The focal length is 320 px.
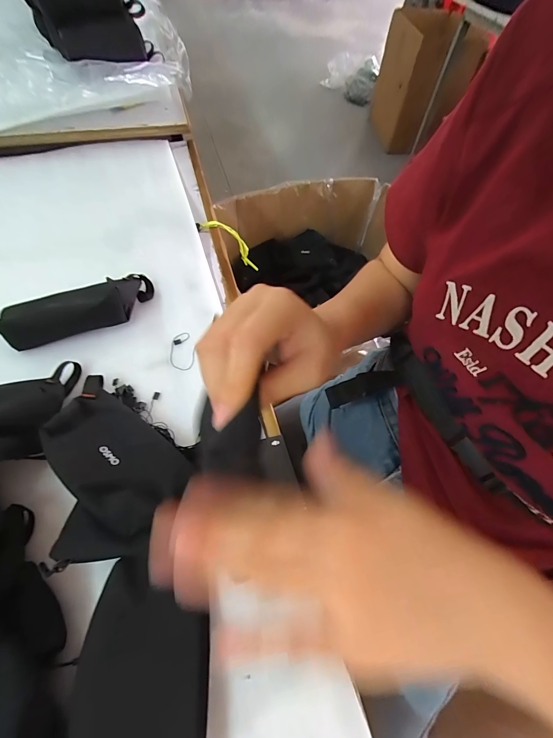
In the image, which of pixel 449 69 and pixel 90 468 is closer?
pixel 90 468

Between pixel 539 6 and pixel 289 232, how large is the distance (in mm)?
935

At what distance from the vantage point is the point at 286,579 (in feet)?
0.507

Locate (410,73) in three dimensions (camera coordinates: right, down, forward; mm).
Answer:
(879, -1932, 2091)

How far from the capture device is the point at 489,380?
0.221 m

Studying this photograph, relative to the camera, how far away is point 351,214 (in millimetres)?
1094

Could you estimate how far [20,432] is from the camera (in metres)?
0.336

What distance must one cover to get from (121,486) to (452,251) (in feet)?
1.165

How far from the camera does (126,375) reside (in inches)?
16.96

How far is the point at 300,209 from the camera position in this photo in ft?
3.373

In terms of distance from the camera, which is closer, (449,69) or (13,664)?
(13,664)

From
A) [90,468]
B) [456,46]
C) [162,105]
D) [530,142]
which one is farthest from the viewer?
[456,46]

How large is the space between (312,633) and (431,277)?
0.836 ft

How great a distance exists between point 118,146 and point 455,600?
89.0 cm

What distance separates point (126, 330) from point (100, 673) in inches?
14.62

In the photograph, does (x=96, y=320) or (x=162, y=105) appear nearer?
(x=96, y=320)

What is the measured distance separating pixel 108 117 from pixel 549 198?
32.67 inches

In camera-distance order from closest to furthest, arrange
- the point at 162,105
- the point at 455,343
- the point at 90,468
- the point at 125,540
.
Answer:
1. the point at 455,343
2. the point at 125,540
3. the point at 90,468
4. the point at 162,105

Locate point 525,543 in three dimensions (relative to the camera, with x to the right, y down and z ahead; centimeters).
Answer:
(21.1, 14.7, 27.0)

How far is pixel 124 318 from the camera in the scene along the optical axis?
461 mm

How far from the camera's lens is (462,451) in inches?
10.65

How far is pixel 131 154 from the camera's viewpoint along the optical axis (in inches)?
26.50

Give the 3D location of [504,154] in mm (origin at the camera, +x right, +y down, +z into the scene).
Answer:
(141, -133, 198)
